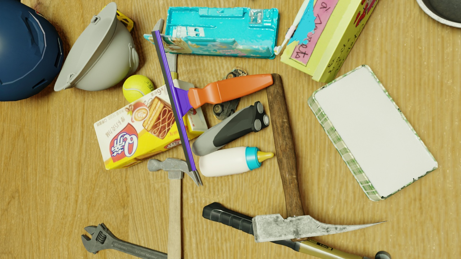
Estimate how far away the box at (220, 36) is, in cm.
61.2
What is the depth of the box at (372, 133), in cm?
54.3
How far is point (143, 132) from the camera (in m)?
0.65
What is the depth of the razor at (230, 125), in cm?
62.7
